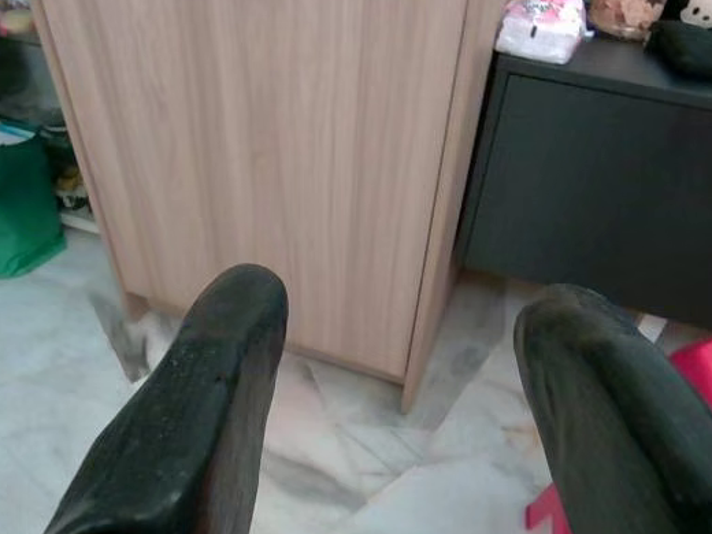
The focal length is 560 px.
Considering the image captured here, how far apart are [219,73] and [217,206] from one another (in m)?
0.207

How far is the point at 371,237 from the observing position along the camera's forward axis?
2.526 ft

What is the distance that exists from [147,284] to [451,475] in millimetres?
626

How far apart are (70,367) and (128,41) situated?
595mm

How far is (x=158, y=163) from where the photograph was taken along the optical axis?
0.831 m

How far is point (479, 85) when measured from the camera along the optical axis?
2.370 feet

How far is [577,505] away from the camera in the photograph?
0.082 meters

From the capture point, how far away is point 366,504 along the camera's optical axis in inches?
32.99

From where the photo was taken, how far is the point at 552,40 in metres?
0.708

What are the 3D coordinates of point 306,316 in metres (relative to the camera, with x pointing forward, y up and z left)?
(0.915, -0.082, 0.082)

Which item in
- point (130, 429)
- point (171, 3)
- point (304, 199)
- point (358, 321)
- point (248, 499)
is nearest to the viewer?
point (130, 429)

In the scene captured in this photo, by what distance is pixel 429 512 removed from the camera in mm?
834

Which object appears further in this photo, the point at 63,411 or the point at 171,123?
the point at 63,411

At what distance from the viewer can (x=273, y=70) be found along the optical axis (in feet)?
2.207

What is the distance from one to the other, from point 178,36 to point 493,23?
39.0cm

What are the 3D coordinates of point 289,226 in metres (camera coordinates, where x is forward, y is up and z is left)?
(0.812, 0.058, 0.096)

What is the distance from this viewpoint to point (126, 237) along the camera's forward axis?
3.134 ft

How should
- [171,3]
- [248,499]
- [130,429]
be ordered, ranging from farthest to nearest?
[171,3]
[248,499]
[130,429]

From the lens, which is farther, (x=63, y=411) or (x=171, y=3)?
(x=63, y=411)

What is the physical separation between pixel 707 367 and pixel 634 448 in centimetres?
52.0

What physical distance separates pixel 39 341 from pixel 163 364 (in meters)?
1.147

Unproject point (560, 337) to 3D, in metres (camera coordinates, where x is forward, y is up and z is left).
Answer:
(0.085, -0.011, -0.031)
